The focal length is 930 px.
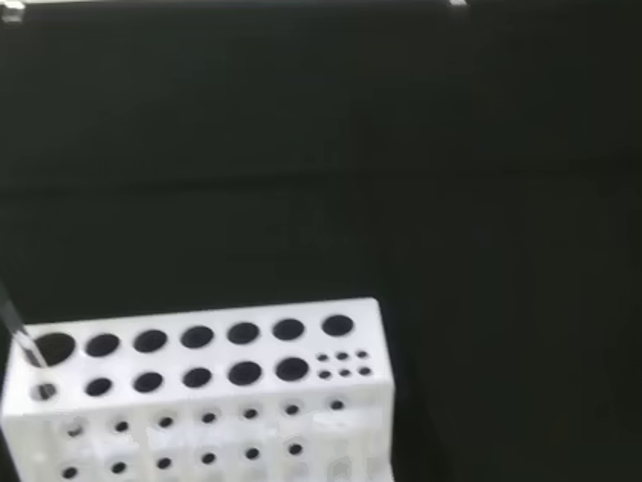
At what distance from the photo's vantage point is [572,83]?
3.132 feet

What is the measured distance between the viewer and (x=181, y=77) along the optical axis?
95.8cm

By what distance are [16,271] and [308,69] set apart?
1.218 ft

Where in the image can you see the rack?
(199, 416)

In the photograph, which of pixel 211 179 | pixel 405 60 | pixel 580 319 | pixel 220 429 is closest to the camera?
pixel 220 429

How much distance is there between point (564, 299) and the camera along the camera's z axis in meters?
0.731

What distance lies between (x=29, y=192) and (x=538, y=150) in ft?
1.510

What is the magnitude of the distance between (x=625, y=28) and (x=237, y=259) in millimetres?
557

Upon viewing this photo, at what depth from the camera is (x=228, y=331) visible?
23.34 inches

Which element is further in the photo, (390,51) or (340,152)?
(390,51)

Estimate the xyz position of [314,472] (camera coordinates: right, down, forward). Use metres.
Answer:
(-0.004, 0.148, 0.603)

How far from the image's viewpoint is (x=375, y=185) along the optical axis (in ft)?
2.735

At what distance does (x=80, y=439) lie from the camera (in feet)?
1.981

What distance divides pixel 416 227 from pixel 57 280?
0.293 m

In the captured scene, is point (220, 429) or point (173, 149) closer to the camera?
point (220, 429)

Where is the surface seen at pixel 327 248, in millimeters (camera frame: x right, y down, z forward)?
(6, 6, 773)

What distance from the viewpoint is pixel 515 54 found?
995mm

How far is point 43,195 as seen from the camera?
2.696 feet
